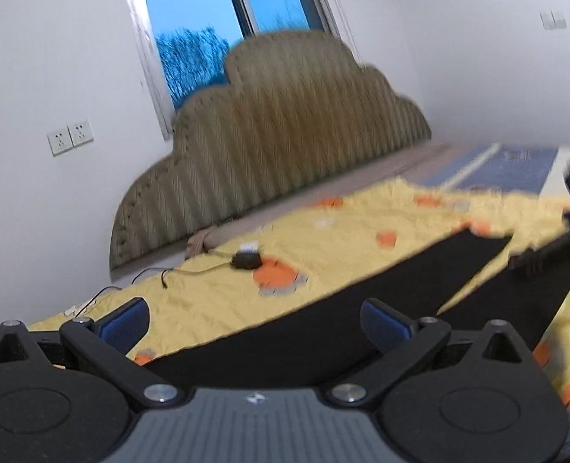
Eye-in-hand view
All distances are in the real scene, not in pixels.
Please estimate how far the point at column 287, row 146 lies from the point at column 152, row 10. Roughly is fine. Tell me briefly.
37 in

Give me the direct distance from the point at column 312, row 166 to the point at column 166, row 213. Roughly is fine. Tell me briefly.
I'd say 30 in.

which of the point at column 312, row 166 and the point at column 152, row 10 does the camera see from farther away
Tell me briefly.
The point at column 312, row 166, it's more distant.

What's the range from the camera to the point at column 305, row 248? Roughly is fine. Tell me briefly.
About 33 in.

How much more remote from the camera is the point at column 287, row 146 than the point at column 166, row 213? Roughly is fine. Tell me briefly.
11 in, approximately.

Does the point at column 317, row 240 appear closer to the camera than the point at column 416, row 265 in this picture? Yes or no?
No

